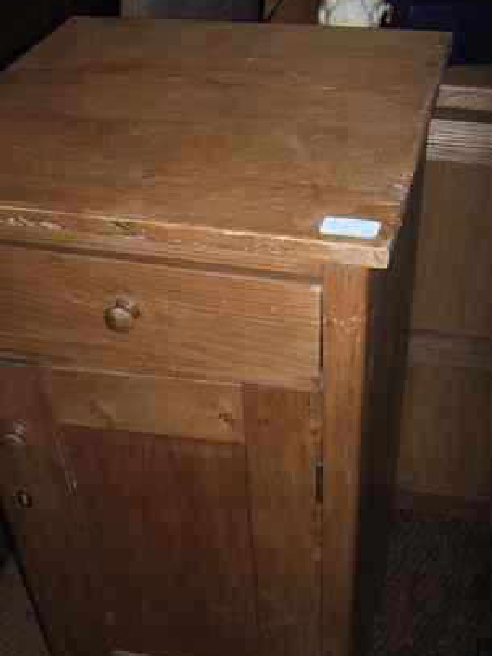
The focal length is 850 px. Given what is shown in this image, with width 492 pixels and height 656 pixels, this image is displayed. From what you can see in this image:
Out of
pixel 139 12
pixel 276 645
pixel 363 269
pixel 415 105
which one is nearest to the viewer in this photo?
pixel 363 269

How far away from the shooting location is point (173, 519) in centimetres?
92

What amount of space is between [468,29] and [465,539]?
84 centimetres

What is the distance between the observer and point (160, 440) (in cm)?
85

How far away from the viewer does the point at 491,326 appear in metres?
1.25

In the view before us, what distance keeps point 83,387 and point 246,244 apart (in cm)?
27

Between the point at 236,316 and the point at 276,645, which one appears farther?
the point at 276,645

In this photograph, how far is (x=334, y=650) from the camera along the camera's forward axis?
3.19ft

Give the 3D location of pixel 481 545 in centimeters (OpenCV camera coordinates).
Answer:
(40, 37, 147)

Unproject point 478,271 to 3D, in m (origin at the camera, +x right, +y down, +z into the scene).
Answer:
(0.32, -0.08, 1.21)

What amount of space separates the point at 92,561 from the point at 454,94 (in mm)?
708

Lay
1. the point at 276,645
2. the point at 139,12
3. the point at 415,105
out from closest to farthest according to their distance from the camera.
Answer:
the point at 415,105
the point at 276,645
the point at 139,12

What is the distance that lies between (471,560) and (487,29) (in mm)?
844

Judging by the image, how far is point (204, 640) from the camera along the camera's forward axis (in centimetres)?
104

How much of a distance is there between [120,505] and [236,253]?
380 millimetres

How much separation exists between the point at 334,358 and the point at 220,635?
0.48m

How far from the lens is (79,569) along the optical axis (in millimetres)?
1007

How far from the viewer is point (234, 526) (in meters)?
0.91

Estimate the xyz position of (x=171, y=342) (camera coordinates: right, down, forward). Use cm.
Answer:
(-7, 1, 76)

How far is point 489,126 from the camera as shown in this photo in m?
1.06

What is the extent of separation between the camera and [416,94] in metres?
0.83

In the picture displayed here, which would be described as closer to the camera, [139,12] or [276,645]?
[276,645]

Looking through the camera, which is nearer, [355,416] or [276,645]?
[355,416]
